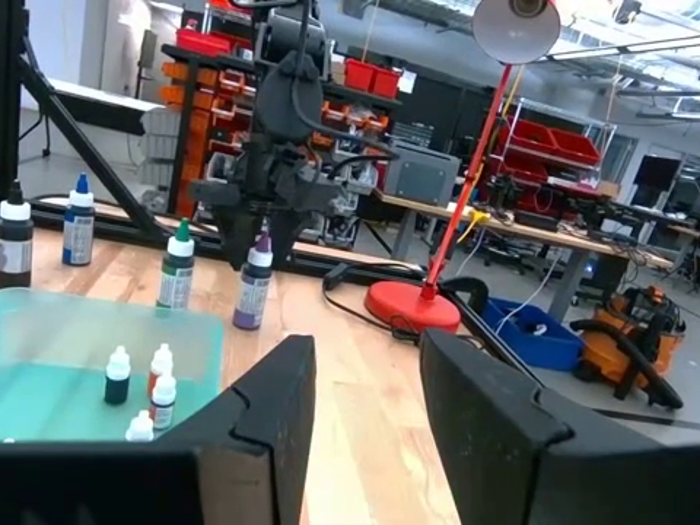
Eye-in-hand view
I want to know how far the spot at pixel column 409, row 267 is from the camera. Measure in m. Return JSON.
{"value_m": 0.90}
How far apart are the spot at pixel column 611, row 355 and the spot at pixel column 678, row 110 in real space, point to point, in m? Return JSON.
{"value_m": 3.64}
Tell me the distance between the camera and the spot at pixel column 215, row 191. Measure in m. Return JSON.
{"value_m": 0.47}
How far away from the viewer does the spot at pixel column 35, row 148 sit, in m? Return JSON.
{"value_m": 3.44}
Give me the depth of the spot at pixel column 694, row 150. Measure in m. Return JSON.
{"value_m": 4.95}
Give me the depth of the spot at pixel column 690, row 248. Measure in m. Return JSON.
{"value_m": 4.98}
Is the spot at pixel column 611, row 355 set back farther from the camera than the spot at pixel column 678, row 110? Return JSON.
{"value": false}
